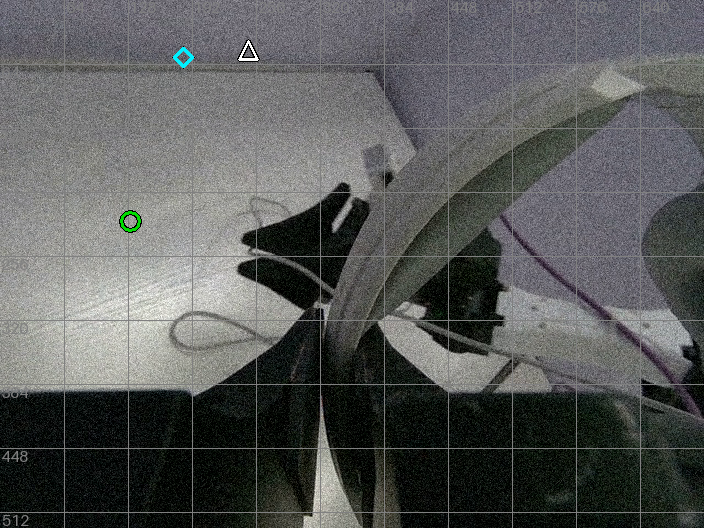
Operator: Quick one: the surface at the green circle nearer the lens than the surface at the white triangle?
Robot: Yep.
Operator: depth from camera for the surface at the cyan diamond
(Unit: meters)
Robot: 0.653
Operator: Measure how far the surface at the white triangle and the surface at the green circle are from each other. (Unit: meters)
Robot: 0.369
